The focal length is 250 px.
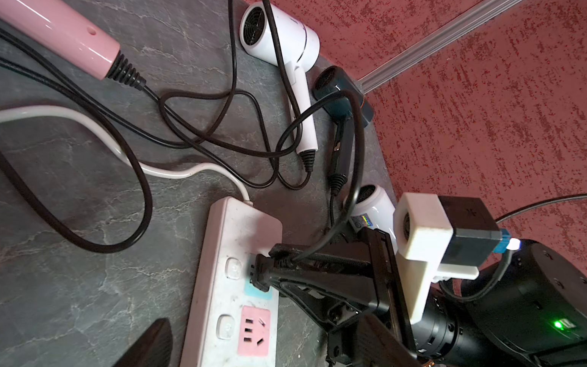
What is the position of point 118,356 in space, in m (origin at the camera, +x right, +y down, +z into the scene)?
(-0.118, 0.109, 0.159)

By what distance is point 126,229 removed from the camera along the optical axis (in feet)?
0.60

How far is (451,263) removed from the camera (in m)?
0.17

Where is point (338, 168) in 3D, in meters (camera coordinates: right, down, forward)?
(0.071, -0.024, 0.434)

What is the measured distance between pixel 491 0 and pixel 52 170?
0.84 metres

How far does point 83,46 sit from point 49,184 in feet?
0.31

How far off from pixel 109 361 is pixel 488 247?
241mm

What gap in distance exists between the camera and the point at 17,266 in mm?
133

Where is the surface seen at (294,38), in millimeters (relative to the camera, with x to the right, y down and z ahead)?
(-1, -196, 371)

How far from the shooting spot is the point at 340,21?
1.803ft

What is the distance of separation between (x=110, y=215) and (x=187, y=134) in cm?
10.5

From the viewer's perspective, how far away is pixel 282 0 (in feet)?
1.52

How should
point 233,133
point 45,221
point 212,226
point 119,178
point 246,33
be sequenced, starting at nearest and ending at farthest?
point 45,221, point 119,178, point 212,226, point 233,133, point 246,33

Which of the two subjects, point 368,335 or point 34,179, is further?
point 34,179

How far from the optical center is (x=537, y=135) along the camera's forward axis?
59.2cm

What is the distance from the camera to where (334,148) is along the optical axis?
0.47m

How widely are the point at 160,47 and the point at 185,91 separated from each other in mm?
50

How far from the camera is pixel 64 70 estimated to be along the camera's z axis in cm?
17.9

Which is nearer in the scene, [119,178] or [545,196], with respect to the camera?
[119,178]

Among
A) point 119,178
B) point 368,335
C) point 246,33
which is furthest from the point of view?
point 246,33

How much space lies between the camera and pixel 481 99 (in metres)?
0.65

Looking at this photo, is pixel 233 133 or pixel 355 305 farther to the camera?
pixel 233 133

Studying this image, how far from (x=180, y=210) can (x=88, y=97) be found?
0.362 feet
